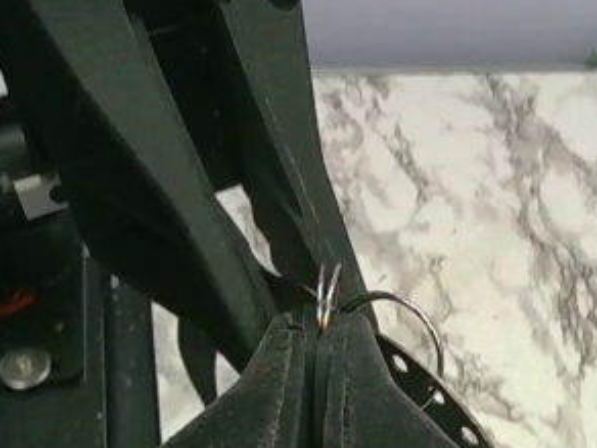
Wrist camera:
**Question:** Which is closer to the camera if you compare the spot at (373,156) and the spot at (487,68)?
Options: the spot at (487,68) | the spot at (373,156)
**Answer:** the spot at (373,156)

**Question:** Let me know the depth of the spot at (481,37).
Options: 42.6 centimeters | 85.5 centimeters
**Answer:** 85.5 centimeters

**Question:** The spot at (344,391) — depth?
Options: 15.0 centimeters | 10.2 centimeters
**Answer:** 10.2 centimeters

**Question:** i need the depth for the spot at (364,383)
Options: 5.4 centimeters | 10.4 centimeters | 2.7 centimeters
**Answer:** 10.4 centimeters

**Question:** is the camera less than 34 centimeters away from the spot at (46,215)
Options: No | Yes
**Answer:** No

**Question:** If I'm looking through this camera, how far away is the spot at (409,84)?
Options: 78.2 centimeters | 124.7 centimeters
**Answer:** 78.2 centimeters

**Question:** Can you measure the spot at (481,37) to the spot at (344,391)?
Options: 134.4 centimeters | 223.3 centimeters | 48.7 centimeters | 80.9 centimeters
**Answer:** 80.9 centimeters

